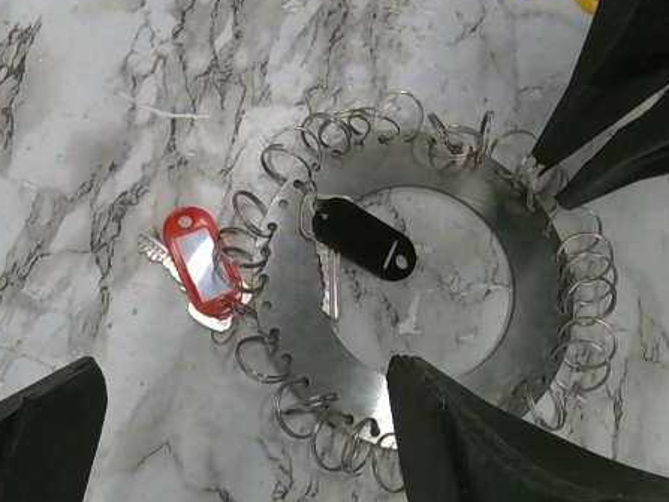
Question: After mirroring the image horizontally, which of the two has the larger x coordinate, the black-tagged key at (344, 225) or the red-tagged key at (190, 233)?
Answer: the red-tagged key

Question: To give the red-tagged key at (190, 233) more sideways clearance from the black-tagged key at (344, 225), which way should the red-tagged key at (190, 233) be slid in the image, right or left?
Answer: left

